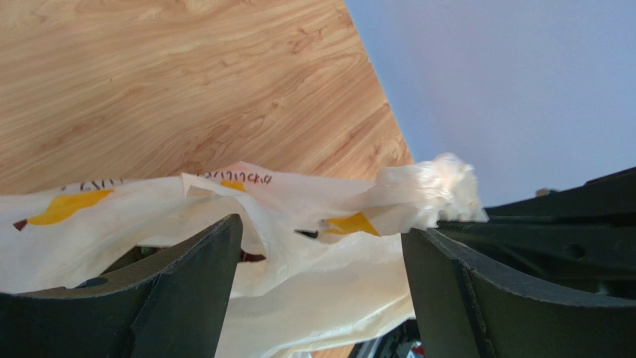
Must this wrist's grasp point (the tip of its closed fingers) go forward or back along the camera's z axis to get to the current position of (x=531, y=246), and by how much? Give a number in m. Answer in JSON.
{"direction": "forward", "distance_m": 0.035}

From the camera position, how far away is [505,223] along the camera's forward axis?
196mm

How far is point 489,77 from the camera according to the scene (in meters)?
0.555

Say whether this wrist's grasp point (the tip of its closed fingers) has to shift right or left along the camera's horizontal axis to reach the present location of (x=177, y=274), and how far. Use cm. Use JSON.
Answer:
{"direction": "left", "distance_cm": 3.7}

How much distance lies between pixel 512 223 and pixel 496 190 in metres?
0.554

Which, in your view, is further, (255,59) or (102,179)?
(255,59)

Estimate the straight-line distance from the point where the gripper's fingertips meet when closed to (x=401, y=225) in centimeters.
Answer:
5.9

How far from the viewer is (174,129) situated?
0.343 metres

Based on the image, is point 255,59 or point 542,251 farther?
point 255,59

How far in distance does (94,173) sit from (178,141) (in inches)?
3.30

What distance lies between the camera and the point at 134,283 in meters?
0.070

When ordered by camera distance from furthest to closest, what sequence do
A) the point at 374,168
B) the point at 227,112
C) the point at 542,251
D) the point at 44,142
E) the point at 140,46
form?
1. the point at 374,168
2. the point at 227,112
3. the point at 140,46
4. the point at 44,142
5. the point at 542,251

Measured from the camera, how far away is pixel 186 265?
9.0cm

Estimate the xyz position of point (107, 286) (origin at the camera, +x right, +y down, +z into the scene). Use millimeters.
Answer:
(-45, 22, 67)

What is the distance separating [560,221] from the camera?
184mm

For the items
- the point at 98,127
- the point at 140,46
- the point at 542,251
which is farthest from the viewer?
the point at 140,46

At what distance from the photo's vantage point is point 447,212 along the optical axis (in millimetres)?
195

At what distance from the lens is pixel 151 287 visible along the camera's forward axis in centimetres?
7.2

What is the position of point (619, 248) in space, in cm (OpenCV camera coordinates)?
(14.9, 3.3, 16.0)

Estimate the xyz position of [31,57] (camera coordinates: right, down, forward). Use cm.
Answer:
(-24.3, -10.3, 26.6)

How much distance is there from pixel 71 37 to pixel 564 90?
64.6cm

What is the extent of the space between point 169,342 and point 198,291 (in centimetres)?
1.9

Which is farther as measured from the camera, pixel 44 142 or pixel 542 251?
pixel 44 142

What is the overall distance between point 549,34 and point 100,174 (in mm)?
606

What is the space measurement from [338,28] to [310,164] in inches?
10.15

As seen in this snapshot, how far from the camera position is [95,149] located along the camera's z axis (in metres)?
0.290

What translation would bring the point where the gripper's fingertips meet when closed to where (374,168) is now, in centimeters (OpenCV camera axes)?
(9.6, -4.4, 43.6)
